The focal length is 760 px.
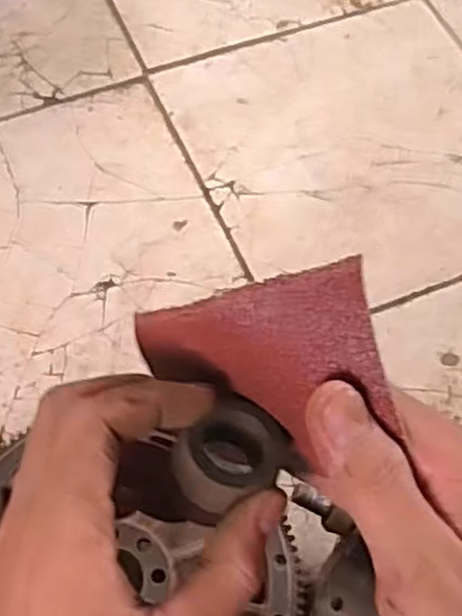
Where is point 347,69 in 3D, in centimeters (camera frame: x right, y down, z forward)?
(14.4, -30.2, 99.9)

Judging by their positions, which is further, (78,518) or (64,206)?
(64,206)

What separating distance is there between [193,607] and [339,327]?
8.9cm

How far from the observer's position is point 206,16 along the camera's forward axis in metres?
1.023

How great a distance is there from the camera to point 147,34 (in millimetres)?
996

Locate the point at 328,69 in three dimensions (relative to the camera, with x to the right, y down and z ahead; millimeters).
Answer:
(120, -301, 996)

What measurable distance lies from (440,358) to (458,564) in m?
0.657

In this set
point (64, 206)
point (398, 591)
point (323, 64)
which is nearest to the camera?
point (398, 591)

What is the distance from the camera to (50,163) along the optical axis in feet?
2.955

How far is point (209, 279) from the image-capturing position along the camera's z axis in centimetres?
84.7

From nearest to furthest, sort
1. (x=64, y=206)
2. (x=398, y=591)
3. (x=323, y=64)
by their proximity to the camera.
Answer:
1. (x=398, y=591)
2. (x=64, y=206)
3. (x=323, y=64)

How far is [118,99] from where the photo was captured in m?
0.948

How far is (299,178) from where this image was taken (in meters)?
0.910

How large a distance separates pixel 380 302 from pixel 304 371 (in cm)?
64.9

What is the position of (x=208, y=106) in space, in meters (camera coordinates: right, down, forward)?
(-0.030, -0.248, 0.953)

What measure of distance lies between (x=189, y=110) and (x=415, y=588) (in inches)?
32.21

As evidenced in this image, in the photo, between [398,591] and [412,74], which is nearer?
[398,591]

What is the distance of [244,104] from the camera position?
3.137ft

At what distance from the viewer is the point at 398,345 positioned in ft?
2.760

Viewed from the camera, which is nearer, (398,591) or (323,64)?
(398,591)

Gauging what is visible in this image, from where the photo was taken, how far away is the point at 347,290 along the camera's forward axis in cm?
21.3

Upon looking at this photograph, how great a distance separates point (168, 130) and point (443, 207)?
0.338 m

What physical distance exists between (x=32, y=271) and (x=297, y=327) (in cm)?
64.2
